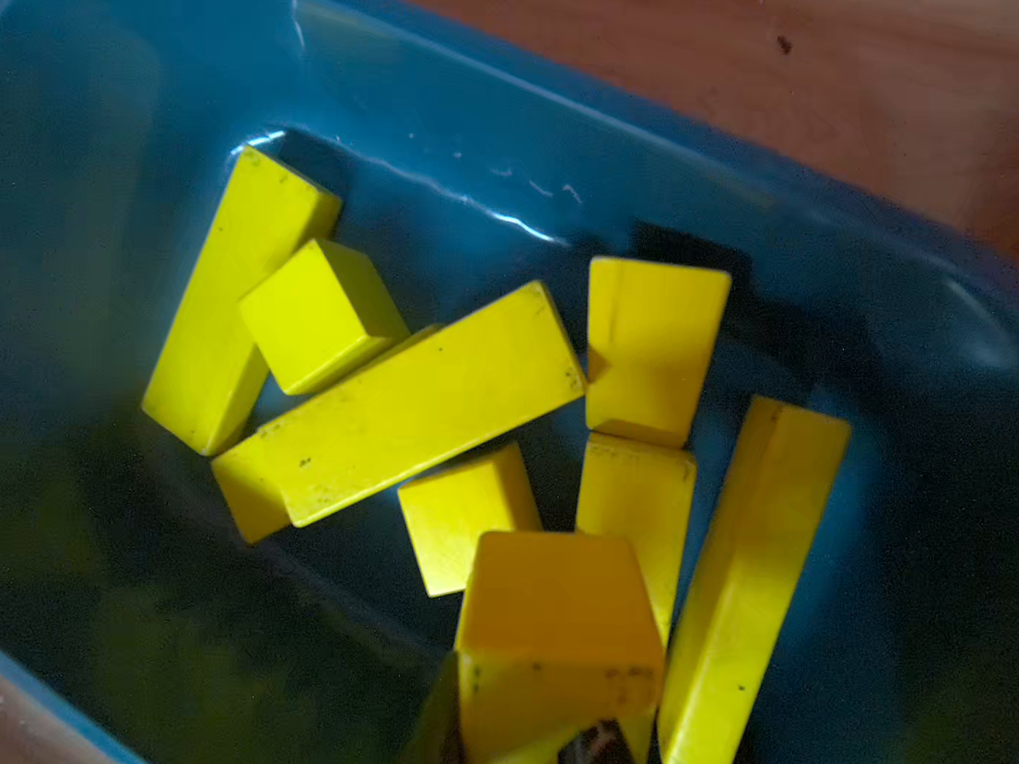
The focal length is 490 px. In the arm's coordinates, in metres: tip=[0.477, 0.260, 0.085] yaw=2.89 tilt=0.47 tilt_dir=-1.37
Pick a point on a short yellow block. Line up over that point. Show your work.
Short yellow block: pixel (556, 614)
Going straight down, the gripper lands at: (522, 678)
Offset right in the image: about 0.009 m
Offset up in the image: about 0.021 m
Image right, in the arm's axes = (cos(yaw), sin(yaw)) = (cos(2.89), sin(2.89)) = (-0.969, 0.249)
Image up, in the arm's axes = (-sin(yaw), cos(yaw)) = (-0.249, -0.969)
Move = offset right * image right + offset up * image up = 0.009 * (-0.969, 0.249) + 0.021 * (-0.249, -0.969) = (-0.014, -0.018) m
New position = tip + move = (0.477, 0.260) + (-0.014, -0.018) = (0.463, 0.242) m
Distance to move = sqrt((-0.014)^2 + (-0.018)^2) = 0.023 m
Lined up to begin with (within 0.02 m)? 0.023 >= 0.02, so no
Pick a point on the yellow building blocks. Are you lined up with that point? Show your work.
Yellow building blocks: pixel (400, 410)
Going straight down, the gripper lands at: (522, 678)
Offset right in the image: about -0.042 m
Offset up in the image: about 0.045 m
Image right, in the arm's axes = (cos(yaw), sin(yaw)) = (cos(2.89), sin(2.89)) = (-0.969, 0.249)
Image up, in the arm's axes = (-sin(yaw), cos(yaw)) = (-0.249, -0.969)
Move = offset right * image right + offset up * image up = -0.042 * (-0.969, 0.249) + 0.045 * (-0.249, -0.969) = (0.029, -0.054) m
New position = tip + move = (0.477, 0.260) + (0.029, -0.054) = (0.506, 0.206) m
Distance to move = sqrt(0.029^2 + (-0.054)^2) = 0.061 m
Lined up (within 0.02 m)? 0.061 >= 0.02, so no
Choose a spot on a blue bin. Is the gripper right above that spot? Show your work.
Blue bin: pixel (58, 122)
Going straight down, the gripper lands at: (522, 678)
Offset right in the image: about -0.128 m
Offset up in the image: about 0.115 m
Image right, in the arm's axes = (cos(yaw), sin(yaw)) = (cos(2.89), sin(2.89)) = (-0.969, 0.249)
Image up, in the arm's axes = (-sin(yaw), cos(yaw)) = (-0.249, -0.969)
Move = offset right * image right + offset up * image up = -0.128 * (-0.969, 0.249) + 0.115 * (-0.249, -0.969) = (0.095, -0.143) m
New position = tip + move = (0.477, 0.260) + (0.095, -0.143) = (0.572, 0.117) m
Distance to move = sqrt(0.095^2 + (-0.143)^2) = 0.172 m
Lined up (within 0.02 m)? 0.172 >= 0.02, so no
